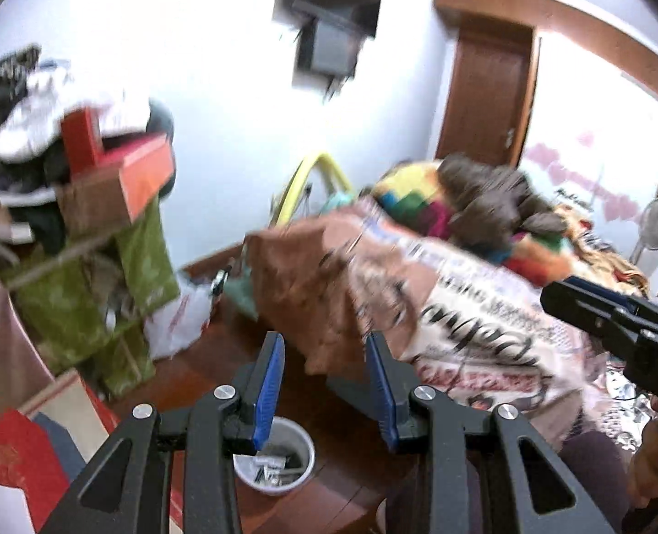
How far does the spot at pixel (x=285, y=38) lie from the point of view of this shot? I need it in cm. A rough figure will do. It's 97 cm away.
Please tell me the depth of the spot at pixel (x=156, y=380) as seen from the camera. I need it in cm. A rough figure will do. About 76 cm.
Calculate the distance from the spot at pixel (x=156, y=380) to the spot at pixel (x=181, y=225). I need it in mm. Estimated: 637 mm.
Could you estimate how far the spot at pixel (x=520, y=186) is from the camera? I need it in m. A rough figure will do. Its depth is about 0.81 m.
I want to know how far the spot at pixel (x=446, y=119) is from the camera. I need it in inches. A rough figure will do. I'd estimate 104 in.
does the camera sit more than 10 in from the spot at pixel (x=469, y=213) Yes.
